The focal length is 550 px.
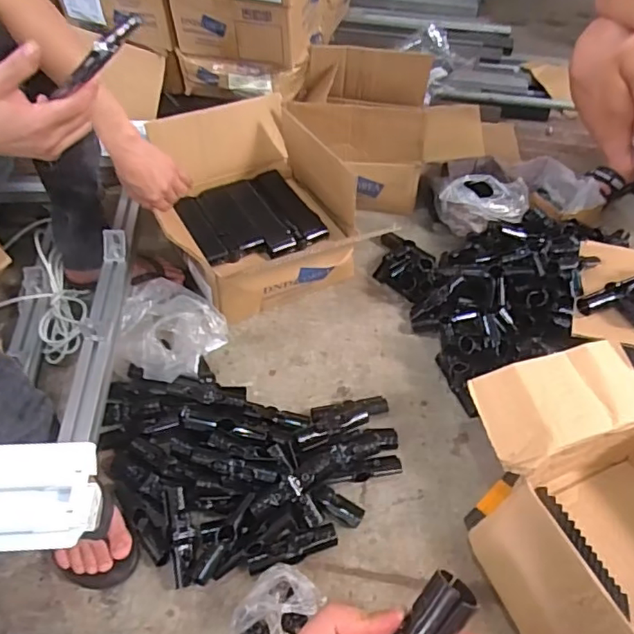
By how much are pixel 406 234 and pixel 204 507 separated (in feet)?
2.60

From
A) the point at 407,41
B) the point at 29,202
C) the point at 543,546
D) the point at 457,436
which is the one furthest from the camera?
the point at 407,41

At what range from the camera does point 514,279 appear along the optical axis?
105.5 centimetres

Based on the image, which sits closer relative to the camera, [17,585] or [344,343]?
[17,585]

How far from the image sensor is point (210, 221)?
1.17 m

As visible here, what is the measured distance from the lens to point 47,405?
78.2 cm

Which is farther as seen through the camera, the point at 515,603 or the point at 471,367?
the point at 471,367

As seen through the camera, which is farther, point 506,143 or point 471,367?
point 506,143

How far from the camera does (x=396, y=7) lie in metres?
2.59

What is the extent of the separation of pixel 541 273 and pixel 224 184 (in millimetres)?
689

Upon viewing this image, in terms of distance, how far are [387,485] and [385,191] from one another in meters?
0.72

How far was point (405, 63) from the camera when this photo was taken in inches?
56.46

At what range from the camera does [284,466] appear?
2.697ft

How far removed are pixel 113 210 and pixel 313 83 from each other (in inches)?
26.43

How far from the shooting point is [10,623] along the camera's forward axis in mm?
733

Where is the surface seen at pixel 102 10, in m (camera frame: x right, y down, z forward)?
(-0.527, -0.753, 1.357)

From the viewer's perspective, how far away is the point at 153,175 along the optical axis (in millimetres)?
899

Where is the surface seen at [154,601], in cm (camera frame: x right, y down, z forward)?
(-22.0, 38.6, 75.0)

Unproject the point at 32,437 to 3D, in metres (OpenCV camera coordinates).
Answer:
(-0.381, 0.162, 0.742)

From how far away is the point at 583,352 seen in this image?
0.86 meters

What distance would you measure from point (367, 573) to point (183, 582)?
0.26m

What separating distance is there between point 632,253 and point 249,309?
73.6 centimetres

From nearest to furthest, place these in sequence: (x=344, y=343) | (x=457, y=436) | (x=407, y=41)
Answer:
(x=457, y=436)
(x=344, y=343)
(x=407, y=41)
